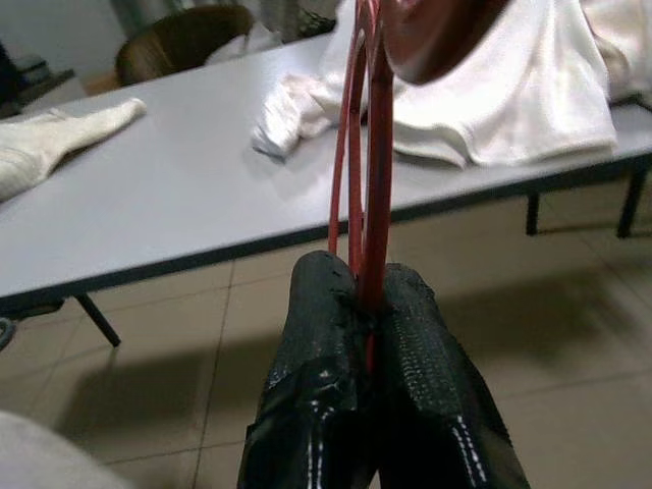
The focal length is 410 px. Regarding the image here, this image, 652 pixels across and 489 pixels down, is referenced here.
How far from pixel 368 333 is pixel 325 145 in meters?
0.35

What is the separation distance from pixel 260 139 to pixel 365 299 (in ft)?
1.19

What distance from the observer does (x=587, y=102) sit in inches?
11.47

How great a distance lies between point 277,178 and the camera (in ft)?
1.23

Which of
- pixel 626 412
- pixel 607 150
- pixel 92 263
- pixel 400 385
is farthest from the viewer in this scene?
pixel 626 412

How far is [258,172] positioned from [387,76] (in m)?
0.34

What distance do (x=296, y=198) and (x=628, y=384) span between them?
85.6cm

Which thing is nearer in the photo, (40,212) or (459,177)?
(459,177)

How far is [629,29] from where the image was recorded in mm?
306

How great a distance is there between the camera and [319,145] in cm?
40.4

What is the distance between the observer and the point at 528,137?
0.29 meters

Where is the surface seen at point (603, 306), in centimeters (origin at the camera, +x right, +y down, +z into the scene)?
(63.9, 14.8, 94.5)

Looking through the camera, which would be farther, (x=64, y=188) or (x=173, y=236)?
(x=64, y=188)

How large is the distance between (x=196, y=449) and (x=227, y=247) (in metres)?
0.78

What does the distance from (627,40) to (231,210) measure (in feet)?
1.07

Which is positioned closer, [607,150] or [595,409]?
[607,150]

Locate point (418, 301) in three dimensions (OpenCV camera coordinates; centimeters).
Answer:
(1.6, 1.0, 7.2)

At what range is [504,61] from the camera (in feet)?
1.11

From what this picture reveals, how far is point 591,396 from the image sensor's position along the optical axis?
0.82 meters

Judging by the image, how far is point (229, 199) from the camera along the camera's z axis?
36.4 centimetres

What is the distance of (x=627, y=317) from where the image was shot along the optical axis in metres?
0.92

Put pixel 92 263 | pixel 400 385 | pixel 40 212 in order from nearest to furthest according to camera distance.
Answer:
pixel 400 385 → pixel 92 263 → pixel 40 212

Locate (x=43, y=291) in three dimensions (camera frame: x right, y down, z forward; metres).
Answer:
(-0.214, 0.038, 0.316)
